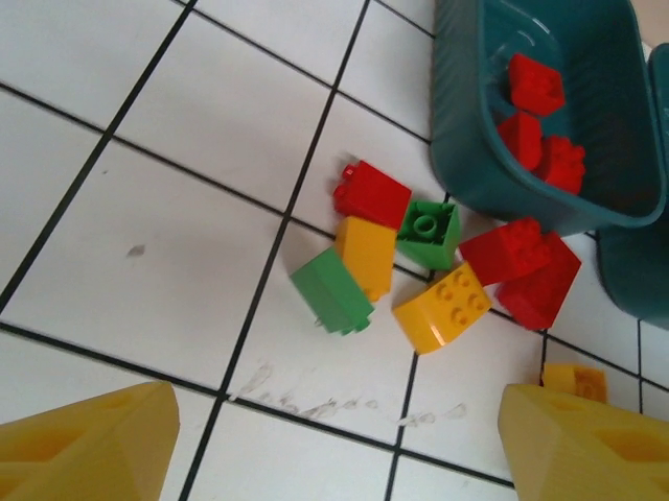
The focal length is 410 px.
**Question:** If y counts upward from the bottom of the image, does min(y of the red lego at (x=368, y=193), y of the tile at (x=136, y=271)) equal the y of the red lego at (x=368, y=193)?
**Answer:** no

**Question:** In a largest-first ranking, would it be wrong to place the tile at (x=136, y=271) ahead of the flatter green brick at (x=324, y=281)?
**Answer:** no

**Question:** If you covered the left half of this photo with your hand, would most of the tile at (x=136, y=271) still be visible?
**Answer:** no

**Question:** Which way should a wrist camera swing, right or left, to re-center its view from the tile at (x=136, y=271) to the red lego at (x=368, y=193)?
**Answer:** right

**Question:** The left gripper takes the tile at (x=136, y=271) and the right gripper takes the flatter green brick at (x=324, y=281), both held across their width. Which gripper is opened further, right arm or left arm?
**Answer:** left arm

